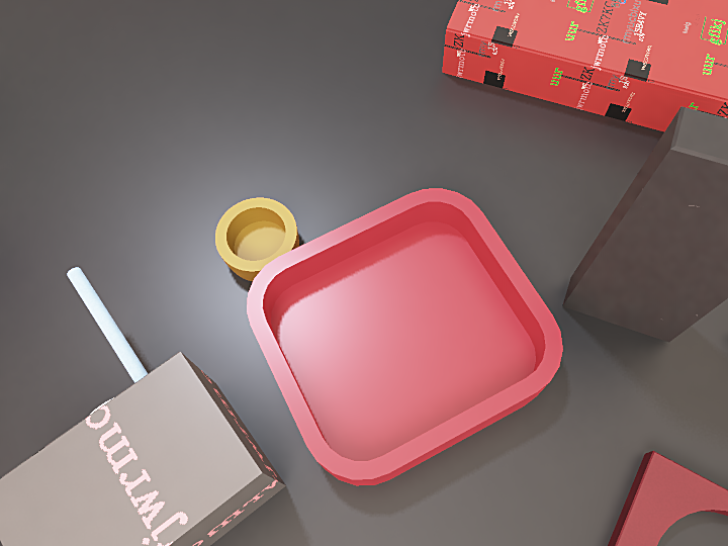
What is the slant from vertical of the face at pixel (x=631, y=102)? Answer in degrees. 0
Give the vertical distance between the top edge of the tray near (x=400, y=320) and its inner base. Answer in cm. 2
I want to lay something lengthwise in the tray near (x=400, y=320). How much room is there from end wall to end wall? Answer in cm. 9
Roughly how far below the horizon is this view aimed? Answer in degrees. 67
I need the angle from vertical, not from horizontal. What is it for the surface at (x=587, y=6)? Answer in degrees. 90
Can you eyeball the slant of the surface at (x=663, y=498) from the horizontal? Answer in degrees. 0
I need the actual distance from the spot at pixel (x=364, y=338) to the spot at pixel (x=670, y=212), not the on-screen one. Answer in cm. 12
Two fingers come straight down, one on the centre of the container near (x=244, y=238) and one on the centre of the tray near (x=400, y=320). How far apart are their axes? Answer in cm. 7
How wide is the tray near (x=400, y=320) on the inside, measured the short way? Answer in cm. 8
